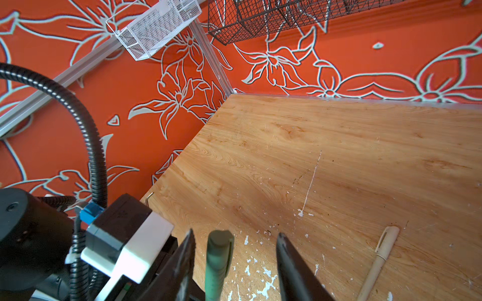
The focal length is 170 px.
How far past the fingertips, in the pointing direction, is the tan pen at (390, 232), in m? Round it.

0.13 meters

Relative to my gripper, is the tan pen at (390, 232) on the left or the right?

Right

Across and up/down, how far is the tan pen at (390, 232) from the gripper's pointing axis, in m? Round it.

Right by 0.27 meters, down by 0.17 meters

